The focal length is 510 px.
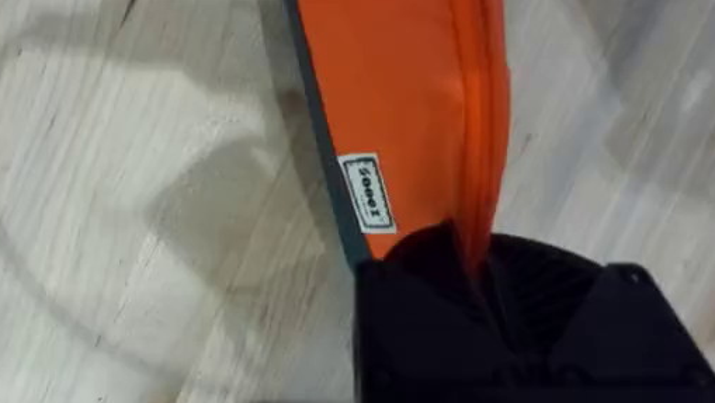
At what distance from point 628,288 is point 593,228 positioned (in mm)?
184

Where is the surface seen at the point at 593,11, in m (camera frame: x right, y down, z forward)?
(0.134, -0.108, 0.296)

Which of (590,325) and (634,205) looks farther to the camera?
(634,205)

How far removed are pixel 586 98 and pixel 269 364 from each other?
0.235 metres

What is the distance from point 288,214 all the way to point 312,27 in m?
0.098

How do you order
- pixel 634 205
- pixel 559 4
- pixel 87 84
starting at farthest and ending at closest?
1. pixel 634 205
2. pixel 559 4
3. pixel 87 84

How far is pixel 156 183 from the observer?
0.249 m

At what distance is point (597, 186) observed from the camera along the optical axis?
0.310m

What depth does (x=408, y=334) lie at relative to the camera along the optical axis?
0.430 feet

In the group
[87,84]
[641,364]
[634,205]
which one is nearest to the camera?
[641,364]

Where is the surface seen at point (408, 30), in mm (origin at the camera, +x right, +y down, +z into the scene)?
(19, -65, 197)

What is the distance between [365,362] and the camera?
12.3 centimetres

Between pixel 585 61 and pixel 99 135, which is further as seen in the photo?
pixel 585 61

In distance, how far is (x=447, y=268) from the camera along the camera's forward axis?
0.522 ft

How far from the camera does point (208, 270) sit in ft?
0.854

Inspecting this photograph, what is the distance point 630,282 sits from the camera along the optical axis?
146mm

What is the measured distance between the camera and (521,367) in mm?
119

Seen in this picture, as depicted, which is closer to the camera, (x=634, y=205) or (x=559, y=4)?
(x=559, y=4)

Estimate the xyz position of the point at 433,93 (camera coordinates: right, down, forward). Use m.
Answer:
(0.028, -0.039, 0.188)

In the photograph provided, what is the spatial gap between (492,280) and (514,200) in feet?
0.476

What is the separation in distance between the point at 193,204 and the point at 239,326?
0.226ft

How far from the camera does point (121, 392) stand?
25.7cm

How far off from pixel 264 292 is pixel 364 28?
14.4cm
